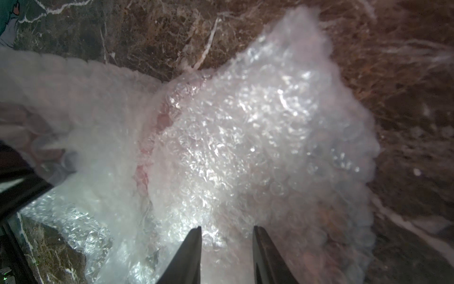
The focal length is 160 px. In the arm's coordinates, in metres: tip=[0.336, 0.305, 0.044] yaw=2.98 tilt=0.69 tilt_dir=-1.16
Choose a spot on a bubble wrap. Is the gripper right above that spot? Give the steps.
Bubble wrap: pixel (235, 185)
Spot straight below the gripper: (238, 223)
Gap right in the image: about -0.002 m
Gap up in the image: about 0.025 m
Image right, in the arm's axes = (cos(yaw), sin(yaw)) = (cos(2.98), sin(2.98)) = (-0.987, 0.161)
Image up, in the arm's axes = (-sin(yaw), cos(yaw)) = (-0.161, -0.987)
Move = gap right * image right + gap up * image up = -0.002 * (-0.987, 0.161) + 0.025 * (-0.161, -0.987) = (-0.002, -0.025) m
Goal = tip + move = (0.336, 0.305) + (-0.002, -0.025) = (0.334, 0.280) m
Distance to move = sqrt((-0.002)^2 + (-0.025)^2) = 0.025 m
Lined up (within 0.02 m)? 0.025 >= 0.02, so no
